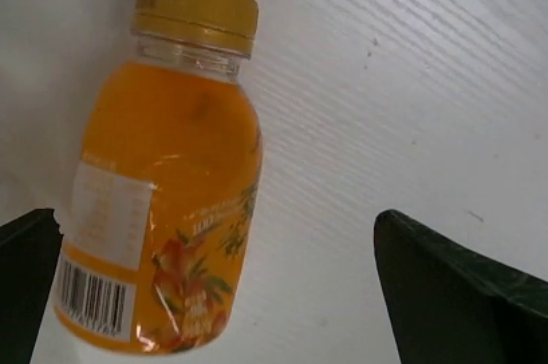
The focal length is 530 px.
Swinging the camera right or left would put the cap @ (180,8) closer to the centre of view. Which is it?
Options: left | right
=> left
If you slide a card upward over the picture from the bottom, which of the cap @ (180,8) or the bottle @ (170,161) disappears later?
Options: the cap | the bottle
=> the cap
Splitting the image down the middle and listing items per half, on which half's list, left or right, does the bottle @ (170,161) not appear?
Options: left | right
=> right
